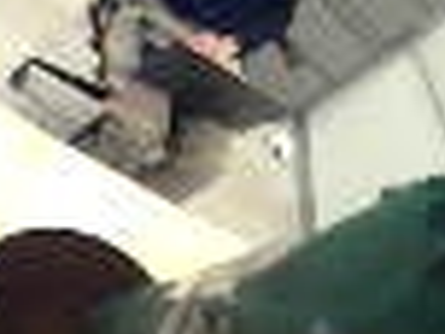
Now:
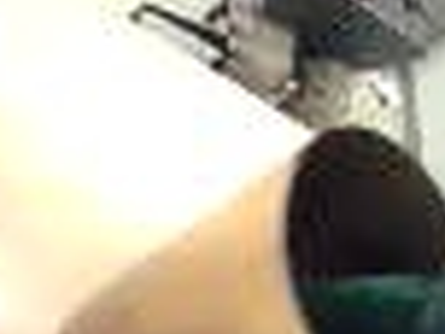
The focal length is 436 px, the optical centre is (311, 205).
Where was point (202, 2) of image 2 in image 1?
[86, 57]
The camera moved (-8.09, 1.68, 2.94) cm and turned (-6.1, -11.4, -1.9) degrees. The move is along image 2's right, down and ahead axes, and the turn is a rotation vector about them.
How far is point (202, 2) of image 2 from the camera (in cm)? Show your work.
In image 1: (86, 57)
Lens distortion: too large to triangulate
Estimated depth: about 165.9 cm
